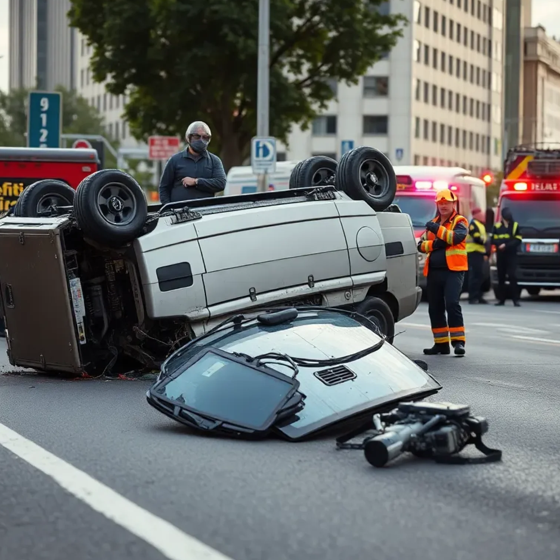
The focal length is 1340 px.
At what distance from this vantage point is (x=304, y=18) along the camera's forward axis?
3962 centimetres

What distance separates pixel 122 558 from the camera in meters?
4.82

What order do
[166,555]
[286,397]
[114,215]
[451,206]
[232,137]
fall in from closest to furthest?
[166,555] < [286,397] < [114,215] < [451,206] < [232,137]

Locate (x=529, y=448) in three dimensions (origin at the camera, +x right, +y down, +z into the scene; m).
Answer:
(1.37, 0.92, 7.32)

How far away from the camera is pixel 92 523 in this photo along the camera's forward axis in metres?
5.37

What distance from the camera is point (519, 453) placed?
710cm

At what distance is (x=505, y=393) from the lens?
400 inches

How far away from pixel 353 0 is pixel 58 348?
98.6 ft

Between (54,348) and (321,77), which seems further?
(321,77)

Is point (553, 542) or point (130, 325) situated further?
point (130, 325)

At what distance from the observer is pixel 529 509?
562cm

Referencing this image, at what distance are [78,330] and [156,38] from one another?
92.7 ft

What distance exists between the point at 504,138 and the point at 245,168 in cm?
3454

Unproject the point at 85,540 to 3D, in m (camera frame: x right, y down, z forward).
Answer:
(-0.74, 0.99, 5.11)

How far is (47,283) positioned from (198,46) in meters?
26.9

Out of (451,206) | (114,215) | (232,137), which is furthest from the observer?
(232,137)

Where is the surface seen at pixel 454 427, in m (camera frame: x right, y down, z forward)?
(0.88, 0.74, 6.71)

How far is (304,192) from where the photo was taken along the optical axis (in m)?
11.9

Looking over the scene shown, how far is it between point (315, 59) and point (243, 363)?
111 feet

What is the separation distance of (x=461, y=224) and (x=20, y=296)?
15.4ft

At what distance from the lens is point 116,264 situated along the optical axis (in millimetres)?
11048

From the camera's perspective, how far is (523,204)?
2642cm
